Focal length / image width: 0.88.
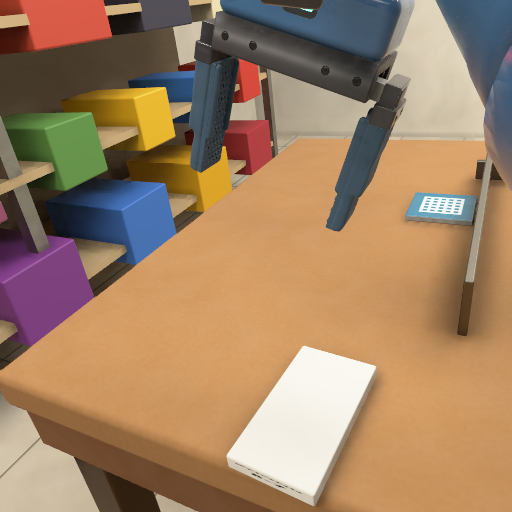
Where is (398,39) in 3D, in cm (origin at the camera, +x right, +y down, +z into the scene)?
(7.6, -11.5, 24.2)

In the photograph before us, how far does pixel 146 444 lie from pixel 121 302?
0.783 feet

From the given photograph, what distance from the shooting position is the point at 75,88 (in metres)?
2.307

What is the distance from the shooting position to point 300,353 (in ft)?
1.557

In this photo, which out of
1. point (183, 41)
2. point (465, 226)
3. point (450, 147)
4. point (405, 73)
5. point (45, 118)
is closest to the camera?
point (465, 226)

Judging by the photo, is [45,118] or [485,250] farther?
[45,118]

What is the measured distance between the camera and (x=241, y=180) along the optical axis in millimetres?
3522

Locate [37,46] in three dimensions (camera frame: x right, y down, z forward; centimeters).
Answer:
(-68.9, -66.1, 144.1)

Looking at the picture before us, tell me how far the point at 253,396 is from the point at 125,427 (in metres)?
0.127

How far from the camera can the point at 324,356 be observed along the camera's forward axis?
1.531ft

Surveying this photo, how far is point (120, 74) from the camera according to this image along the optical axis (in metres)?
2.565

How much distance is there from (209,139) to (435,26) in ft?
12.782

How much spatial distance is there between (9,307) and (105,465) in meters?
1.110

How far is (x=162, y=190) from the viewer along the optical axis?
2026 millimetres

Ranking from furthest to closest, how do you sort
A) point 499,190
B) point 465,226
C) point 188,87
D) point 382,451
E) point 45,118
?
point 188,87 → point 45,118 → point 499,190 → point 465,226 → point 382,451

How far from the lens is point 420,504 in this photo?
339 mm

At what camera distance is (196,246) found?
2.458ft

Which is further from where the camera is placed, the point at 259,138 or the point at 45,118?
the point at 259,138

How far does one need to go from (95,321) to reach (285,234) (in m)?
0.324

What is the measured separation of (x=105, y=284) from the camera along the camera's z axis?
2374 millimetres

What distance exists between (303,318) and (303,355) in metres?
0.083

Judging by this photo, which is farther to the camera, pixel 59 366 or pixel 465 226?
pixel 465 226

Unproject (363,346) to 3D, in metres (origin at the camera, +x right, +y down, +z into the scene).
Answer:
(0.116, 0.098, 0.495)
